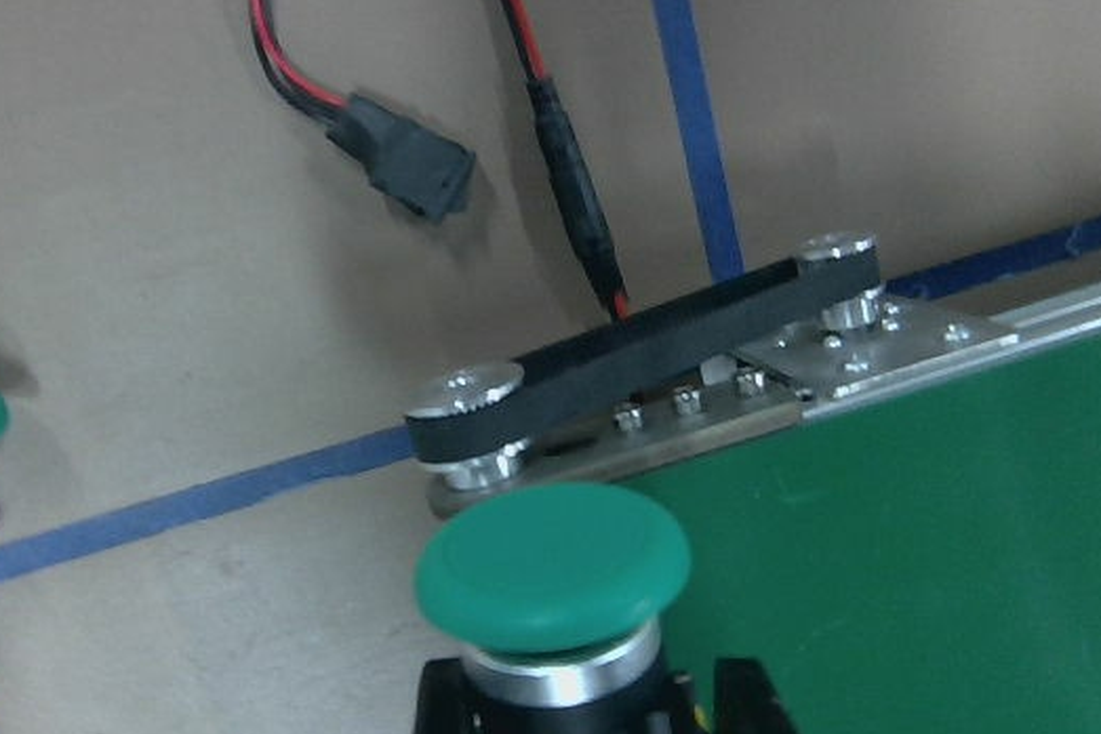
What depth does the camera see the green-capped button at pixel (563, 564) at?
13.9 cm
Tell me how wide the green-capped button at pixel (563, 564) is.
3.9 cm
